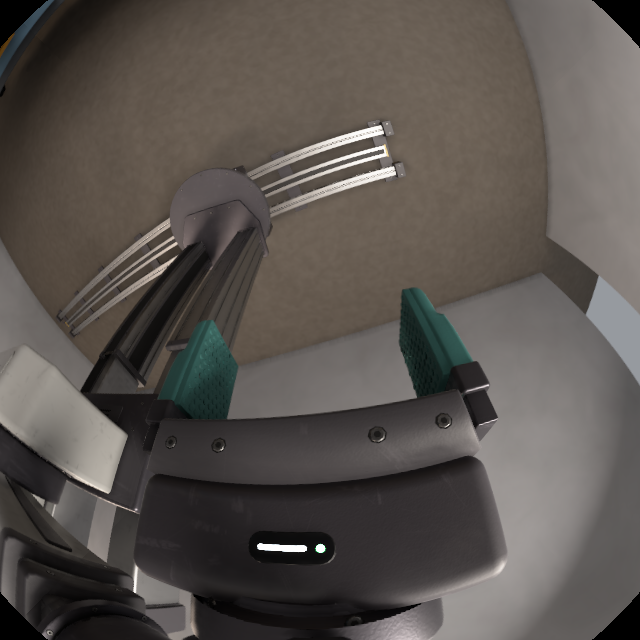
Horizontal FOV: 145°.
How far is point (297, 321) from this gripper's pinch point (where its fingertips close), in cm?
142.3

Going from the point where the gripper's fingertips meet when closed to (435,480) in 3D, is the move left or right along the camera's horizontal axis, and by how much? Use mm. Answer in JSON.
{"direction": "right", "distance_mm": 31}

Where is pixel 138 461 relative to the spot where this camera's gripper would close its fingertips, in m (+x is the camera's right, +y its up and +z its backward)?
(-0.208, -0.160, -0.080)

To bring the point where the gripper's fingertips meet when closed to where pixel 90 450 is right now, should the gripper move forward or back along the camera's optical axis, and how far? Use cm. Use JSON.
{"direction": "forward", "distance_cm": 4.1}

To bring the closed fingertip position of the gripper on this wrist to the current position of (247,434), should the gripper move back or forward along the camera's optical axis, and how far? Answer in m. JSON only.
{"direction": "back", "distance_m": 0.068}

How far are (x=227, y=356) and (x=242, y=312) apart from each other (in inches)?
22.15

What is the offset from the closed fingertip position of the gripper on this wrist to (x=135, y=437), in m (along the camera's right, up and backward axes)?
(-0.229, -0.143, -0.106)

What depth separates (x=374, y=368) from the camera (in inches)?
53.61

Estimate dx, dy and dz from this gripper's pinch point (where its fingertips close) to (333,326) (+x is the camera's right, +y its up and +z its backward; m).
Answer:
(0.090, -0.034, -1.453)

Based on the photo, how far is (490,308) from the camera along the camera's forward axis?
1.328 metres

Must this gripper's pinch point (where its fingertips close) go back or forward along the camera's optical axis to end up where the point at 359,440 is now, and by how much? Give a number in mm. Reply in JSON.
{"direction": "back", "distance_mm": 74}

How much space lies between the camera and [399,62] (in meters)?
0.649

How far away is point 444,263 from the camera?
1314 millimetres

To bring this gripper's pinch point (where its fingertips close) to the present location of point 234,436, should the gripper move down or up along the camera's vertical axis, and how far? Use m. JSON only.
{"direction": "down", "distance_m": 0.026}

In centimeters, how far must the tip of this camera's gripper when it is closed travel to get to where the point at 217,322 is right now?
43.9

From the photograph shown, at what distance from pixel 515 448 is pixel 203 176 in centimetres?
165.6

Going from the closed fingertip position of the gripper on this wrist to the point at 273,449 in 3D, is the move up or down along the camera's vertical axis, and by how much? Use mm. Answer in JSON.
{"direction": "down", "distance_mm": 27}

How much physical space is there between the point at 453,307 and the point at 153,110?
2.010 meters

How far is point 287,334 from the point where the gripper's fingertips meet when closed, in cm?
149.9

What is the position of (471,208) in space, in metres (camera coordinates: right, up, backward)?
(0.811, 0.597, -1.097)
